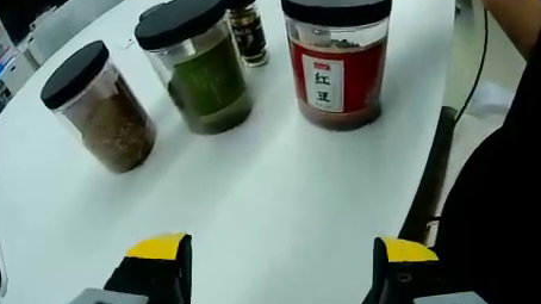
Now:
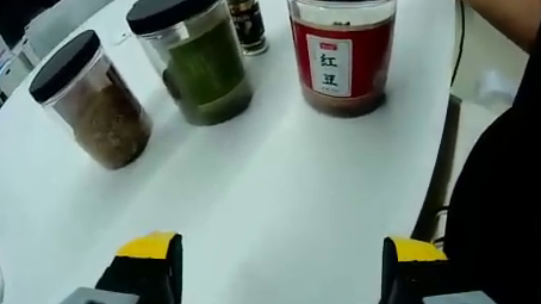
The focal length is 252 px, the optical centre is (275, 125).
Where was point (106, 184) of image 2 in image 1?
[113, 187]
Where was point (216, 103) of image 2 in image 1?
[218, 114]
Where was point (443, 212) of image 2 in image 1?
[434, 223]
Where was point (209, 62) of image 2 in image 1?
[212, 77]
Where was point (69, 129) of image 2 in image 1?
[77, 133]
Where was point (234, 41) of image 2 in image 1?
[235, 56]
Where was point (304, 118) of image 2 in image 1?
[301, 130]
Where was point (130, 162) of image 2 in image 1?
[135, 167]
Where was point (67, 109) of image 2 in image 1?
[76, 114]
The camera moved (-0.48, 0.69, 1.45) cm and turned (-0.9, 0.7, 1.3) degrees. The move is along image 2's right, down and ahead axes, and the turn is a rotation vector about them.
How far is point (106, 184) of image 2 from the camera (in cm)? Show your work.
Match in image 1: (113, 187)
Lens distortion: too large to triangulate
Depth ≈ 21.0 cm
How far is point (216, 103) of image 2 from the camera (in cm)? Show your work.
Match in image 1: (218, 114)
Lens distortion: small
Corrected for the turn = (218, 114) rotated by (0.9, -0.7, -1.3) degrees = (214, 111)
Parallax in y = 111 − 103 = 8 px, too small to triangulate
Depth ≈ 21.2 cm
